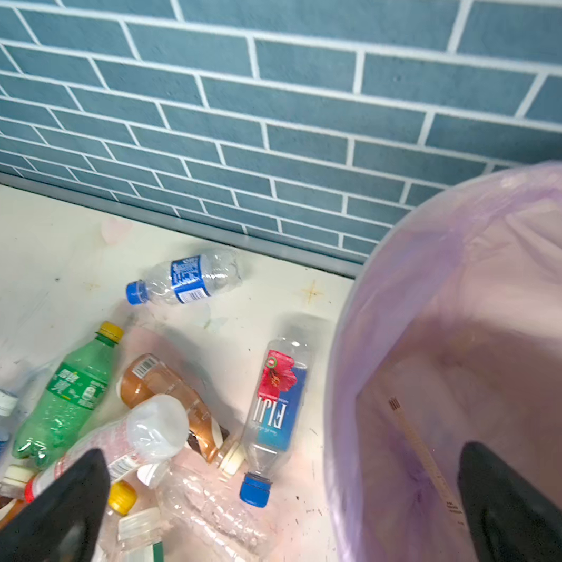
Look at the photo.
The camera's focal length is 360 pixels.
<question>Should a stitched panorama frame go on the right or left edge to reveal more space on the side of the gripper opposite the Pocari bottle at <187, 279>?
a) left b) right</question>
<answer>b</answer>
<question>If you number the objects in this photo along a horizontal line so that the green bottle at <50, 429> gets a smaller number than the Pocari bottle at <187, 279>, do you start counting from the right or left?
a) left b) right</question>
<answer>a</answer>
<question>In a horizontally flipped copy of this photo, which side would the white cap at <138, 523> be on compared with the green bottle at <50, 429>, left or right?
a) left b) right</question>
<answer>a</answer>
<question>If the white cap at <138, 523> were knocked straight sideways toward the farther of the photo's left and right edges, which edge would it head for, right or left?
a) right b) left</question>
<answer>a</answer>
